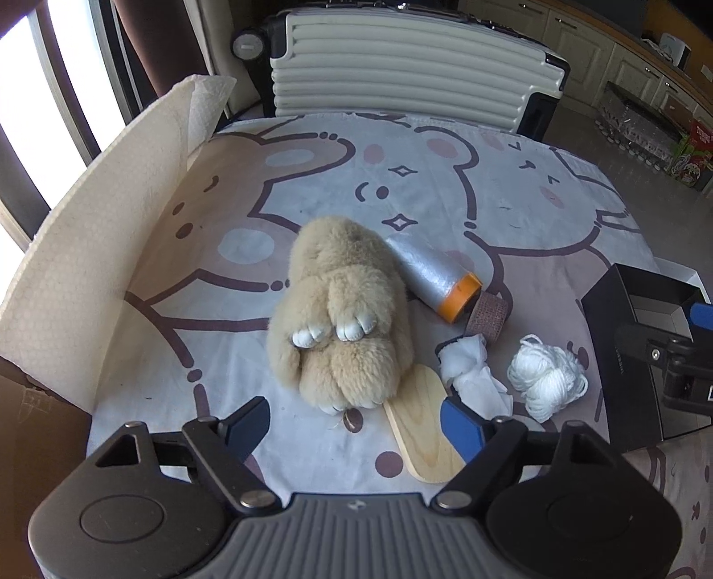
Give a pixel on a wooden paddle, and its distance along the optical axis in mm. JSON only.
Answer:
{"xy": [424, 428], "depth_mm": 226}

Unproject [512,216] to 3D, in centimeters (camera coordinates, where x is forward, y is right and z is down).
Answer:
(36.5, 19.5, -13.4)

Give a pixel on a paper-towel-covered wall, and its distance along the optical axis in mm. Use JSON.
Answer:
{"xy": [103, 250], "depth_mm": 241}

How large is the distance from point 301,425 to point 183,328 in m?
0.149

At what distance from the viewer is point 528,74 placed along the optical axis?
1.196 ft

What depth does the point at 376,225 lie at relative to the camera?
34.6 centimetres

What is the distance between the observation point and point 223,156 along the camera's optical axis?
1.372ft

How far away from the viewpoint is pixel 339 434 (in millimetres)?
245

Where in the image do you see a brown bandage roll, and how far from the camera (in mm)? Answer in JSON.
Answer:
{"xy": [488, 314], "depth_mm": 251}

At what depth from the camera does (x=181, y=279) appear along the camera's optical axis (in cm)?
31.6

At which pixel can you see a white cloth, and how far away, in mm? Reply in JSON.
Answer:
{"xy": [473, 374], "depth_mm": 231}

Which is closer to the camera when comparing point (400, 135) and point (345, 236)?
point (345, 236)

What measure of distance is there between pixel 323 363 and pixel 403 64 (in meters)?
0.459

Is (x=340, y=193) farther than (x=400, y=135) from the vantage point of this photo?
No

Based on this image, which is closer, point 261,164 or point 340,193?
point 340,193

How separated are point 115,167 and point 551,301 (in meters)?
0.463

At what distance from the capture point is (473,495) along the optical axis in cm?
6.1

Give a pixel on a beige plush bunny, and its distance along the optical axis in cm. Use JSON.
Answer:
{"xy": [343, 312], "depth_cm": 21.5}

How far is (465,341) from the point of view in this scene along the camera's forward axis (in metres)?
0.250

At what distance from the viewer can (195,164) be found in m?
0.417

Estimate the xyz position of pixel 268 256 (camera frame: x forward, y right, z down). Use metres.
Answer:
(0.324, -0.088, -0.068)

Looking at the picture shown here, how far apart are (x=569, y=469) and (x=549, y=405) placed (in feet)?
0.648

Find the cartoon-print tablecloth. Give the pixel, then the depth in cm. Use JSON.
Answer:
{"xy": [312, 187], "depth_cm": 37.6}
